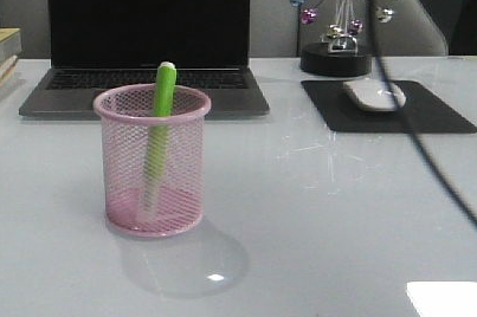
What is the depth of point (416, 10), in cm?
104.2
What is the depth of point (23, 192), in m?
0.524
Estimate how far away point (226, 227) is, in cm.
46.5
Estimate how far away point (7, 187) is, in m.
0.533
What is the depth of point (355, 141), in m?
0.628
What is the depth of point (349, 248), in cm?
43.7
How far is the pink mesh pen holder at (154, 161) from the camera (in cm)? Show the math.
Physical span: about 12.4 cm
Endpoints: (154, 84), (154, 238)
Apparent span = 238 - 84 = 154 px
Focal length: about 580 px
Distance from the camera = focal length * physical span / apparent span = 580 * 12.4 / 154 = 46.7 cm
